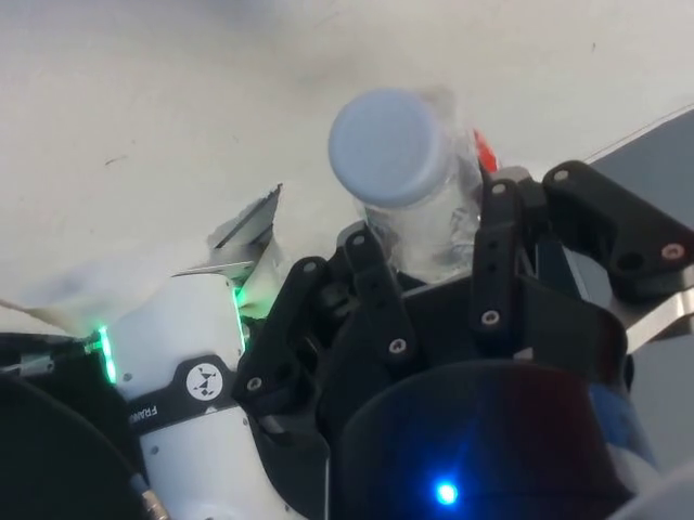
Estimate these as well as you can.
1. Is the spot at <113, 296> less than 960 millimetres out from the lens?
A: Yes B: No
A: Yes
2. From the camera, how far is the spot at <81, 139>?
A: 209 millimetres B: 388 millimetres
B: 388 millimetres
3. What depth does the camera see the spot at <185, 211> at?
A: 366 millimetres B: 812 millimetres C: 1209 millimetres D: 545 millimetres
D: 545 millimetres
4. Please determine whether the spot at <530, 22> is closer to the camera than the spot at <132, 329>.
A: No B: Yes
B: Yes
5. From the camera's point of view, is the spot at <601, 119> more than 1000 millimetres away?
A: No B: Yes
A: No
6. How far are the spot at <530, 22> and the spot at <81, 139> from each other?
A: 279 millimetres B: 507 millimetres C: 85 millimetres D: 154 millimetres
A: 279 millimetres
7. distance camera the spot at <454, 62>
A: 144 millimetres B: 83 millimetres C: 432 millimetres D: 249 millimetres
C: 432 millimetres
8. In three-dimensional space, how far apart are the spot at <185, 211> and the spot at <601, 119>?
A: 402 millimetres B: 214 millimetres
A: 402 millimetres
